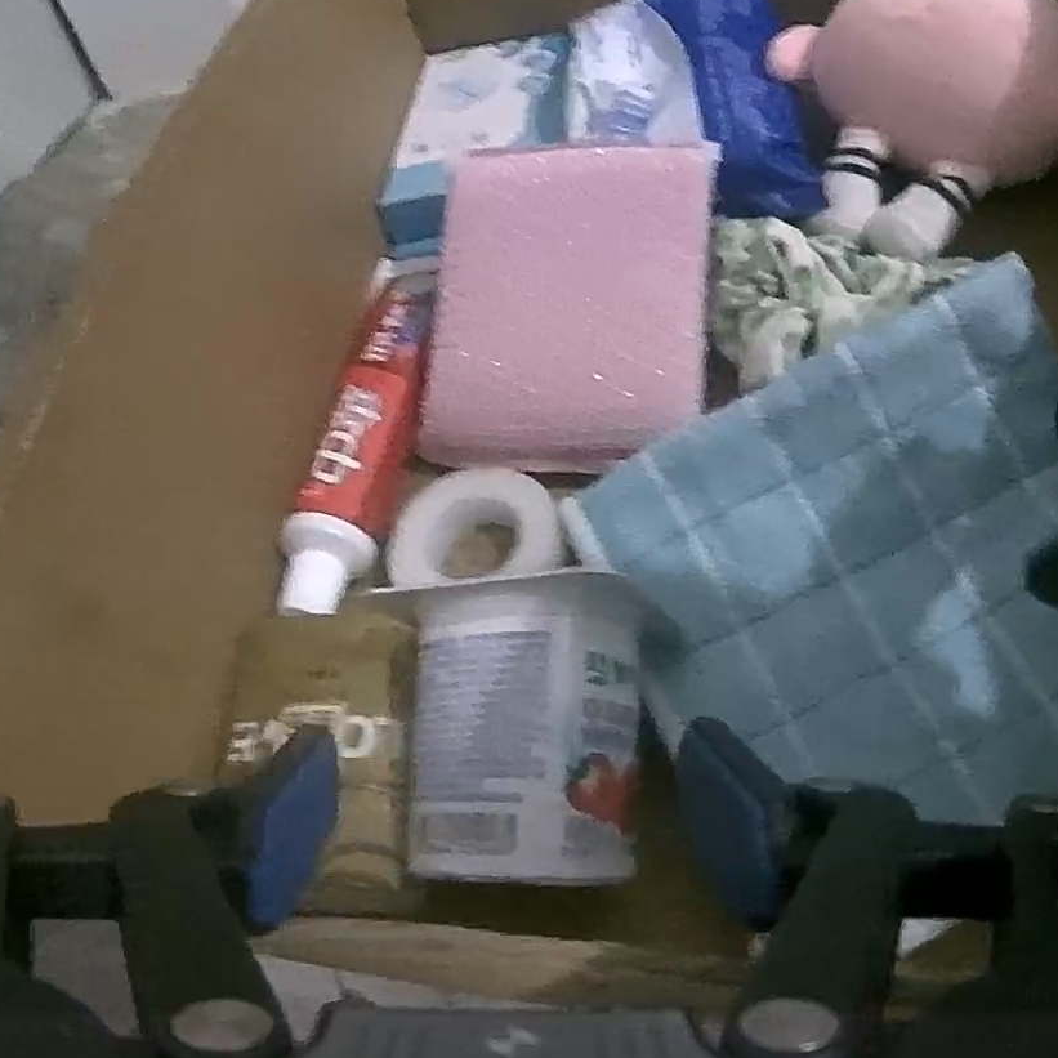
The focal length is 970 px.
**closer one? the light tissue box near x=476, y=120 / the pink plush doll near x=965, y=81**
pink plush doll

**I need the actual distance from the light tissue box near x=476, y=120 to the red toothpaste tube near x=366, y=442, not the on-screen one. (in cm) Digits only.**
15.4

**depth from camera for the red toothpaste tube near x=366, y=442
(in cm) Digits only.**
27.0

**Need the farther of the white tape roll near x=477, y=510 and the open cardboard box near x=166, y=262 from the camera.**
white tape roll

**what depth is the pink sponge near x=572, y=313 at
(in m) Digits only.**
0.265

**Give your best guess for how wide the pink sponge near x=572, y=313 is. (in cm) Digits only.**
7.8

